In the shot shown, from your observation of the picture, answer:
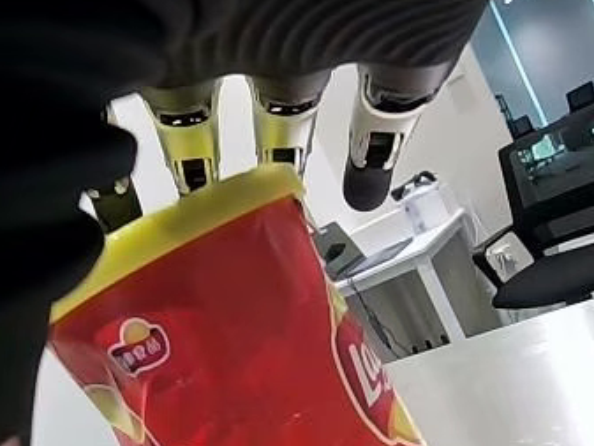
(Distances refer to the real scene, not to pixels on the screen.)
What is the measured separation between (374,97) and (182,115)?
42mm

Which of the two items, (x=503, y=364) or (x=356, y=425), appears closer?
(x=356, y=425)

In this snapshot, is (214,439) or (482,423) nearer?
(214,439)

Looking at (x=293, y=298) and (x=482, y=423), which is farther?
(x=482, y=423)

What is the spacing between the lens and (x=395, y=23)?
92 mm

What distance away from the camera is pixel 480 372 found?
477 mm

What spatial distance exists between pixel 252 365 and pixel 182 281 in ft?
0.067

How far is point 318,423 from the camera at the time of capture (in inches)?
4.03

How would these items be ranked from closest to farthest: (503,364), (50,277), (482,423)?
(50,277) → (482,423) → (503,364)

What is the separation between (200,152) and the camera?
14.2 centimetres

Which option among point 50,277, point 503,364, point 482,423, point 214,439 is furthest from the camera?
point 503,364

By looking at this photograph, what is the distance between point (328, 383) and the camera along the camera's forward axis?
4.14 inches

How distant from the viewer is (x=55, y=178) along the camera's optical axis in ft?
0.179

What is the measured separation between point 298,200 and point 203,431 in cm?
5.1

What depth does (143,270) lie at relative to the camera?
0.100 m

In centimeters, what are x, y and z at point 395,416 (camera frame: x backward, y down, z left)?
(-11.5, 4.1, -2.1)

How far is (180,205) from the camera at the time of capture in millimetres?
108

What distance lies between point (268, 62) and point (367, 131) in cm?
5.0

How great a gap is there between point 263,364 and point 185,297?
1.9 cm

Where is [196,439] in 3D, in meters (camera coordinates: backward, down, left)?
(-0.099, 0.041, 0.019)

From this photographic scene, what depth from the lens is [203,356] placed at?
0.098 m

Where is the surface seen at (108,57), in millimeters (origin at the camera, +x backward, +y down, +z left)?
(-57, -16, 19)

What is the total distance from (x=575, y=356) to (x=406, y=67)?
0.401 metres
